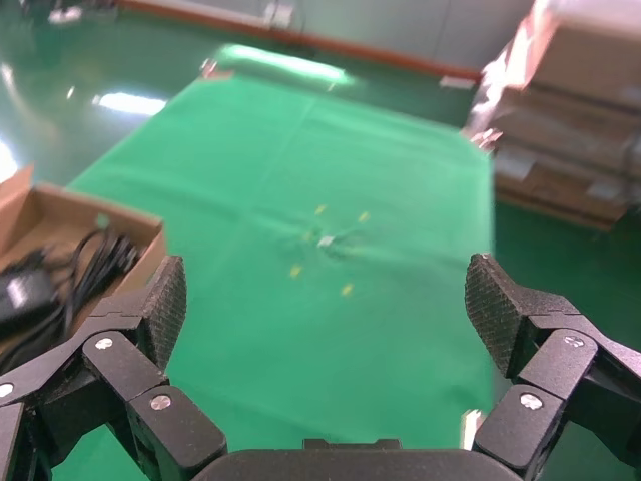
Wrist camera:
If I'm looking through this camera, how far away is the surface at 354,290?
Options: 0.529 m | 1.018 m
0.529 m
How much more depth does the surface at 409,132 have than the surface at 175,161?
Options: 0.146 m | 0.092 m | 0.229 m
0.146 m
Camera-to-surface at 449,385 range?
Options: 0.451 m | 0.902 m
0.451 m
Work out how much farther the surface at 372,62 lies from the camera than the surface at 253,107 does.
Options: 2.100 m | 5.140 m | 8.042 m | 3.285 m
2.100 m
Depth estimate for the surface at 28,140, please.
Options: 1.831 m | 1.239 m
1.831 m
